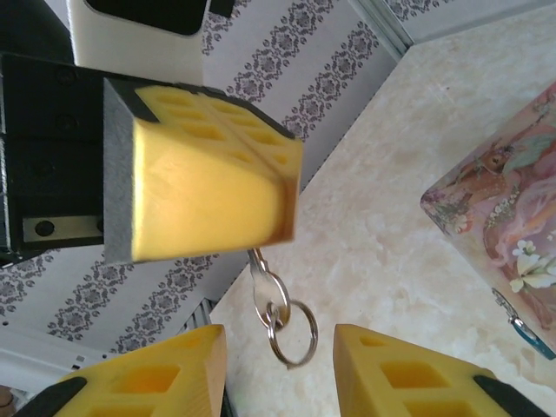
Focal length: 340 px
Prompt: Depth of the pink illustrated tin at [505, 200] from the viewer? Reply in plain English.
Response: Relative to the camera, the pink illustrated tin at [505, 200] sits at a depth of 248 mm.

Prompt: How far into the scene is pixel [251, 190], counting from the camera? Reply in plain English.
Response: Relative to the camera, pixel [251, 190] sits at a depth of 75 mm.

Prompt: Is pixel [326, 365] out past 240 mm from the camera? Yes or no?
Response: Yes.

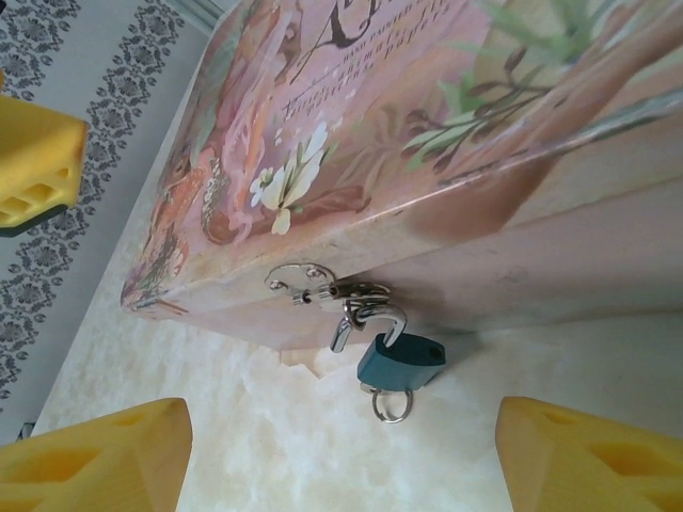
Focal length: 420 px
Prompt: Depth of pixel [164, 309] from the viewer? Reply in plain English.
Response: Relative to the camera, pixel [164, 309] sits at a depth of 162 mm.

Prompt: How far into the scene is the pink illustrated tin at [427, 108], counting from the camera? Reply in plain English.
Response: Relative to the camera, the pink illustrated tin at [427, 108] sits at a depth of 81 mm.

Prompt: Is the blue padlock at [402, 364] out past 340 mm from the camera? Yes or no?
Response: No.

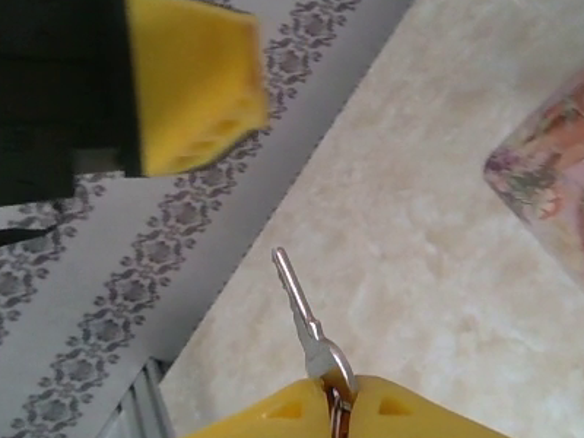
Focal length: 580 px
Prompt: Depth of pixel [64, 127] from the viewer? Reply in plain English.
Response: Relative to the camera, pixel [64, 127] sits at a depth of 182 mm.

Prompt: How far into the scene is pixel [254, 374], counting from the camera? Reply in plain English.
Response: Relative to the camera, pixel [254, 374] sits at a depth of 556 mm.

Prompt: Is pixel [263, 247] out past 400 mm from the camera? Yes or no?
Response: Yes.

